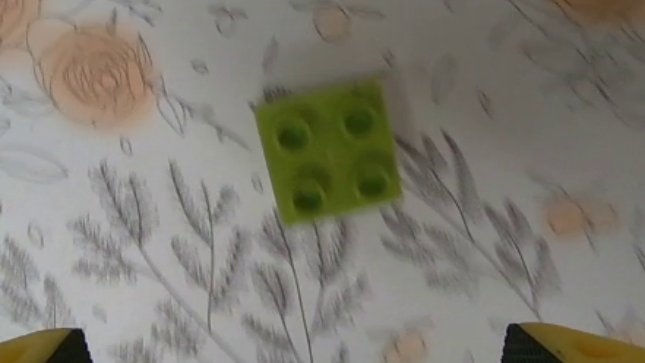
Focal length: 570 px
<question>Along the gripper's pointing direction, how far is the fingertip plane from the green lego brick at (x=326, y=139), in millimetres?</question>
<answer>57 mm</answer>
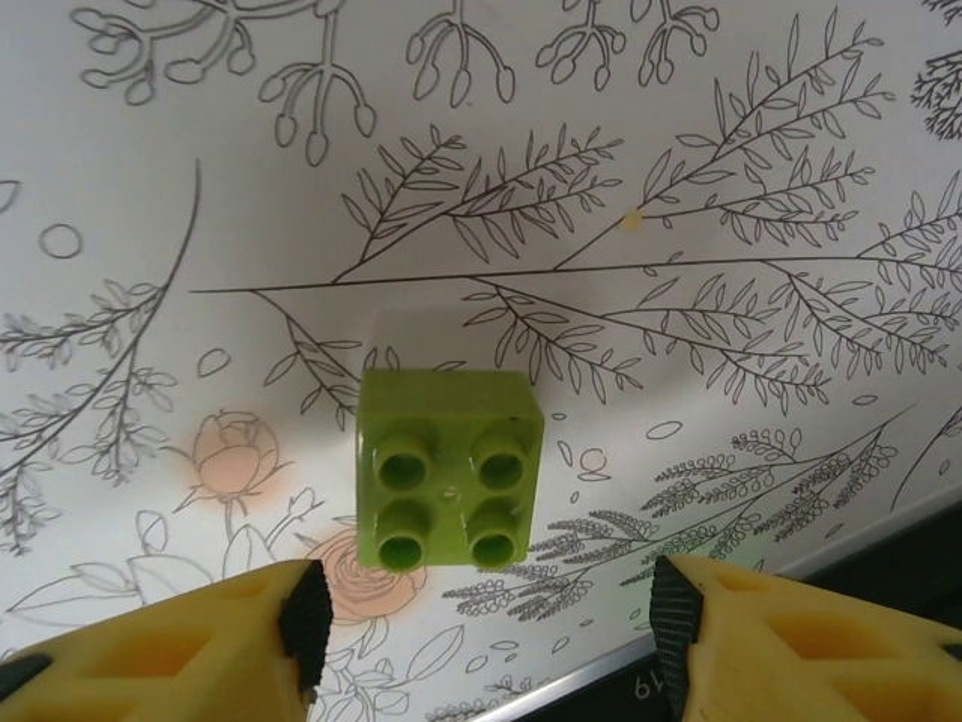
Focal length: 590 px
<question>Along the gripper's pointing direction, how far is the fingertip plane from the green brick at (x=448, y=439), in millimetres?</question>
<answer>14 mm</answer>
